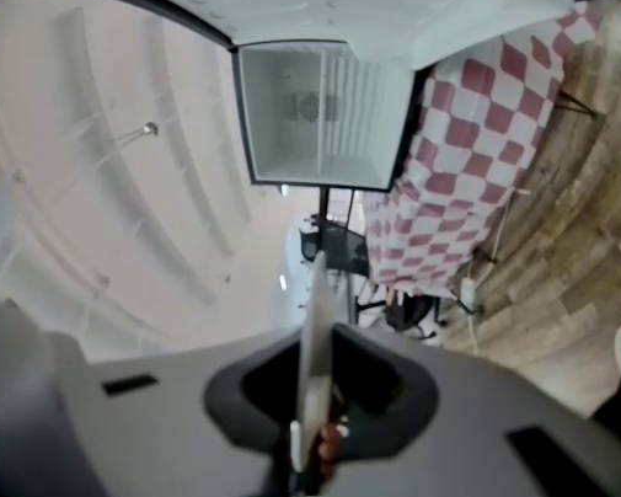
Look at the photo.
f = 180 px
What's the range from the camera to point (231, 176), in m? 4.329 metres
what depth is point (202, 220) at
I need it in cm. 366.5 centimetres
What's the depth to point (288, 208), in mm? 5346 millimetres
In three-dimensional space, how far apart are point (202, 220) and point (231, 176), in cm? 143.9 centimetres
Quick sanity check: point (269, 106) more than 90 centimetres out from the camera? no
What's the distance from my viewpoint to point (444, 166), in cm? 35.3 centimetres
